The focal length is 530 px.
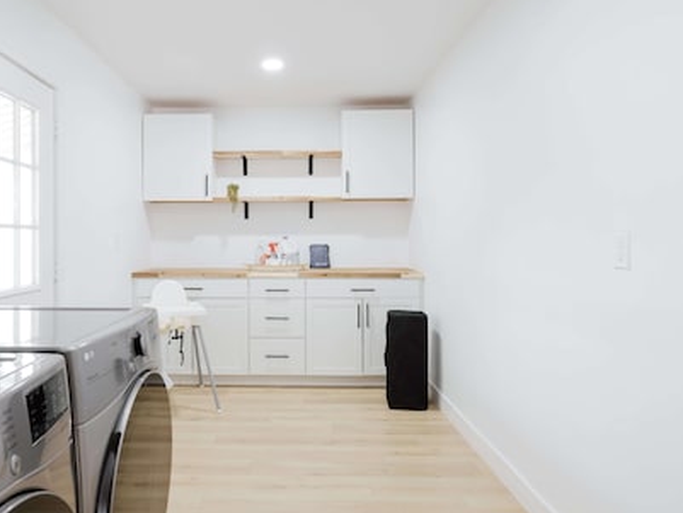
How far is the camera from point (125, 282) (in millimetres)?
3756

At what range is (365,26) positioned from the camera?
9.69 ft

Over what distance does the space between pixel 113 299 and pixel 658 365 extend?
307cm

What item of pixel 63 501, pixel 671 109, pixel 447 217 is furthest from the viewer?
pixel 447 217

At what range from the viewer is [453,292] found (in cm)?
347

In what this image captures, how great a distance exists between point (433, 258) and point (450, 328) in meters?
0.59

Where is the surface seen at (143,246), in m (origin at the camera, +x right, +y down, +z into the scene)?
(-1.68, -0.09, 4.33)

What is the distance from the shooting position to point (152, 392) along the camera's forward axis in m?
1.33

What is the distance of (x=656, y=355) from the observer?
1.63 m

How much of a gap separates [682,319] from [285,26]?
2.31 m

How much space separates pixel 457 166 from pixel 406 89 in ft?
3.86

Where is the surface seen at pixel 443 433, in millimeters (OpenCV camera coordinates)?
(581, 1036, 3274)

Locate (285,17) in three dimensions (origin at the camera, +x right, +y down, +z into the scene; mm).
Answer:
(-304, -1270, 2776)

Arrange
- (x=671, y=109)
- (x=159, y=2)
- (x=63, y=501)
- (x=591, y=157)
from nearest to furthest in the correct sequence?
1. (x=63, y=501)
2. (x=671, y=109)
3. (x=591, y=157)
4. (x=159, y=2)

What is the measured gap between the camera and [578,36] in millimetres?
1978

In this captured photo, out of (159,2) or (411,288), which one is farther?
(411,288)

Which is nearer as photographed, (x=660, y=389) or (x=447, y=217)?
(x=660, y=389)

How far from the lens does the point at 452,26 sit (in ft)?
10.1

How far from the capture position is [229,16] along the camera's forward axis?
2.71m

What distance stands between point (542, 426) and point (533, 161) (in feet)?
3.53

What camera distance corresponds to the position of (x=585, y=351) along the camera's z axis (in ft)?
6.46

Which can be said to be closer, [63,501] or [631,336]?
[63,501]

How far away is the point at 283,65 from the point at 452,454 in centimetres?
259
